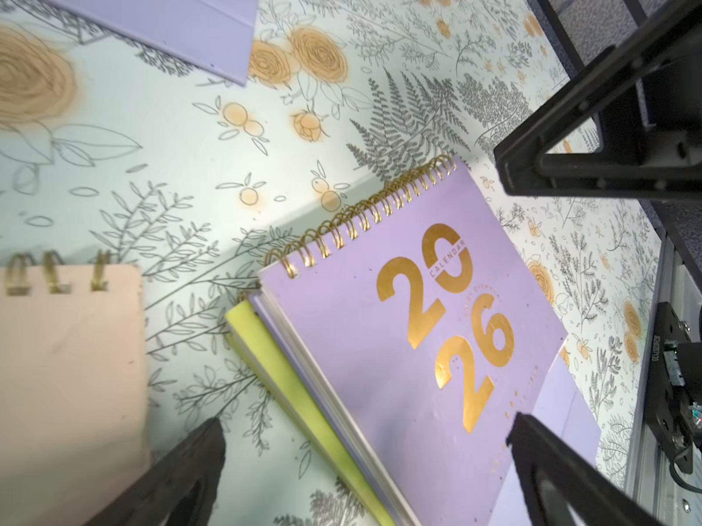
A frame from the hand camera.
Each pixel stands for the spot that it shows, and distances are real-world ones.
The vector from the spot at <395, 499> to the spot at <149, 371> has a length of ten centimetres.
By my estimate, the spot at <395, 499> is eleven centimetres from the camera.
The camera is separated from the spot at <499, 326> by fifteen centimetres.
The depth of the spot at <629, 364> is twenty-nine centimetres.
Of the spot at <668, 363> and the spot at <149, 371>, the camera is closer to the spot at <149, 371>.
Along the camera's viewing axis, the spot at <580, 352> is twenty-five centimetres out.
